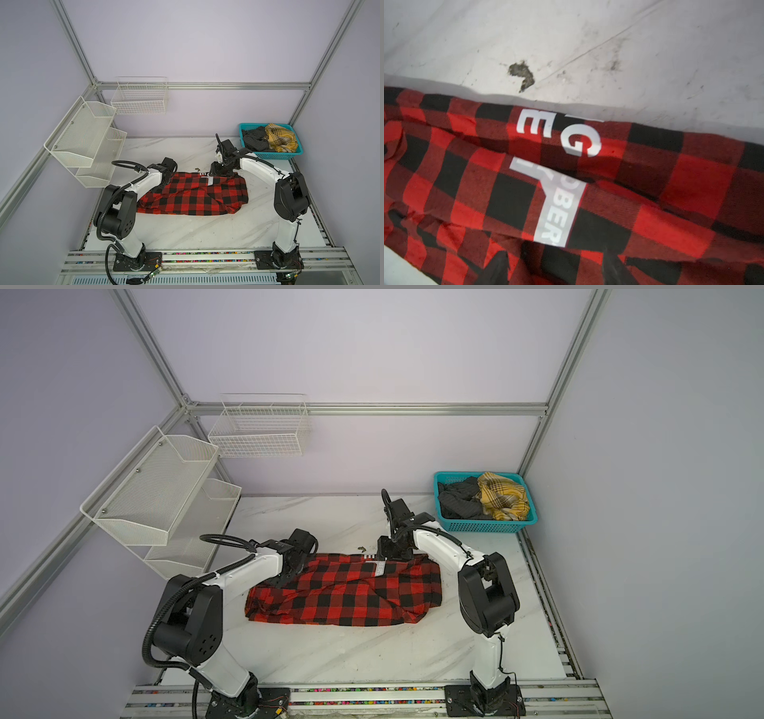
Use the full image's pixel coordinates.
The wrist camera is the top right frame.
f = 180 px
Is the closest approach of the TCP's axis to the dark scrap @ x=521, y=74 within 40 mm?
No.
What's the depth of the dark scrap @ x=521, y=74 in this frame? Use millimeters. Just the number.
182
